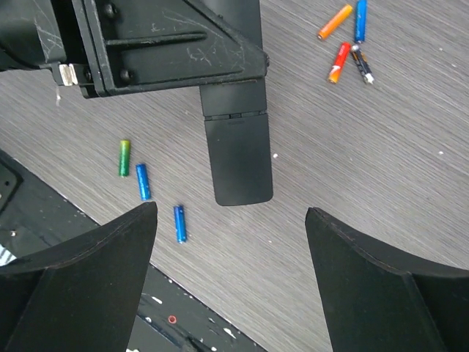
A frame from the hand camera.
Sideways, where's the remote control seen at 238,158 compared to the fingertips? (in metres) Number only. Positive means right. 0.004
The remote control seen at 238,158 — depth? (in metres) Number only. 0.173
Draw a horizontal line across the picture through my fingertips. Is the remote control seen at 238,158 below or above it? above
